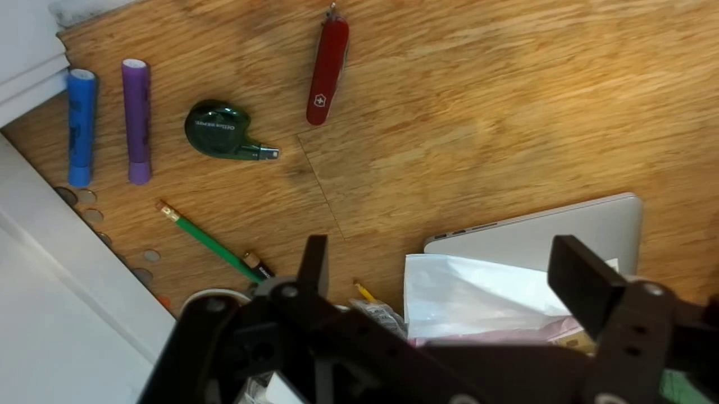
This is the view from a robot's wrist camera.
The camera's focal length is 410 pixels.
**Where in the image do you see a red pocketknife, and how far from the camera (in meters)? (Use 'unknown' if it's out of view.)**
(x=327, y=72), 0.320 metres

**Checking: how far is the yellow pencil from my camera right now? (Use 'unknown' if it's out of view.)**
0.495 metres

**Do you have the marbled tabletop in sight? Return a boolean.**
False

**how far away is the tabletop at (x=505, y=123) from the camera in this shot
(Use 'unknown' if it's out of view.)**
0.365 metres

